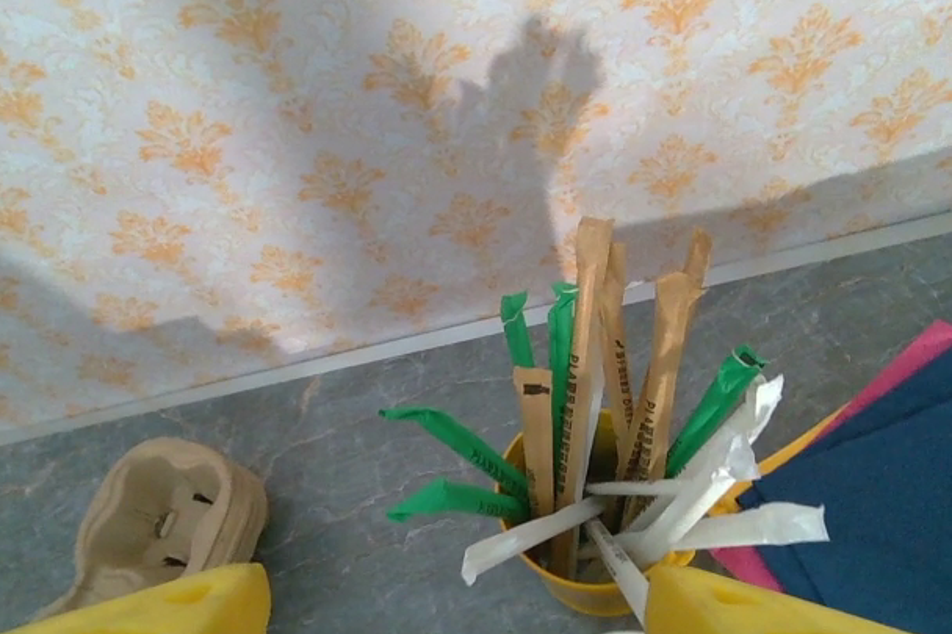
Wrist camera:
If a crop mistakenly cut the part of the dark blue cloth located at 880,470 out of the photo, which half was removed, right or left? right
On which side of the brown pulp cup carrier located at 177,511, right or left as the camera sees it, should a brace go so it doesn't tip when the gripper pushes it sideways? left
The dark blue cloth located at 880,470 sits toward which compass direction, east or west, if this photo was taken with the camera level and looking north? east
